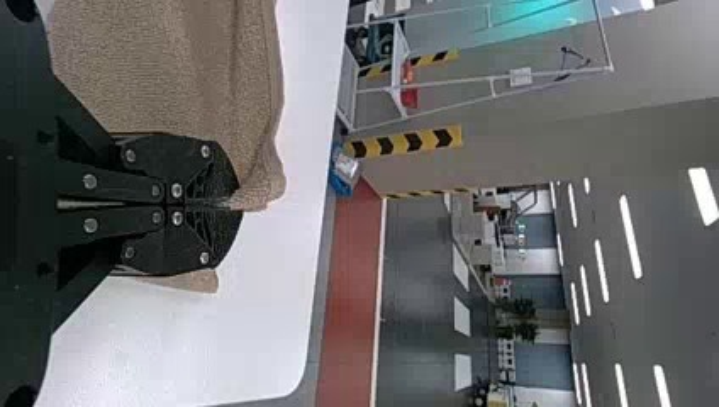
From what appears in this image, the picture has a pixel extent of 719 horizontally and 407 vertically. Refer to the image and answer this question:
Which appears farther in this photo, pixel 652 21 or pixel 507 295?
pixel 507 295

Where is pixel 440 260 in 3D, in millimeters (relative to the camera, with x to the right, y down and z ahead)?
(1126, 877, 5536)

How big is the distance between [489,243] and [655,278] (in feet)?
11.891

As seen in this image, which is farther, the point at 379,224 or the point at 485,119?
the point at 379,224

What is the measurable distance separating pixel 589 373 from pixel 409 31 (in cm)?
1054.6

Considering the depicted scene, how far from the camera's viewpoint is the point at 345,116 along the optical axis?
2414mm

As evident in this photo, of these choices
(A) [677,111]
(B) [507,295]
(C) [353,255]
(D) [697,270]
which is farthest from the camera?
(B) [507,295]

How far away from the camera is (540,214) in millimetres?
13996

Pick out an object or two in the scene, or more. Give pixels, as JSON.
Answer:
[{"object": "towel", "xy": [185, 77]}]

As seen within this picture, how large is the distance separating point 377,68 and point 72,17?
2587 mm

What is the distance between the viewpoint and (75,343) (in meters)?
0.226

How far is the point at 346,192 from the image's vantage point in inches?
92.72

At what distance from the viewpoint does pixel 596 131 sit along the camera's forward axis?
2074 millimetres

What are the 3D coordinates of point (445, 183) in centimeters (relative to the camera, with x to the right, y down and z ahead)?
(61.1, -13.7, 281.4)

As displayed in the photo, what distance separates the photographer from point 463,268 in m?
7.824

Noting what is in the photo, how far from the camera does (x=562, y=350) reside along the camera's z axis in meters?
12.735

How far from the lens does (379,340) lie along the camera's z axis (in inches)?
114.90

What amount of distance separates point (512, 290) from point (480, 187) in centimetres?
1241.2
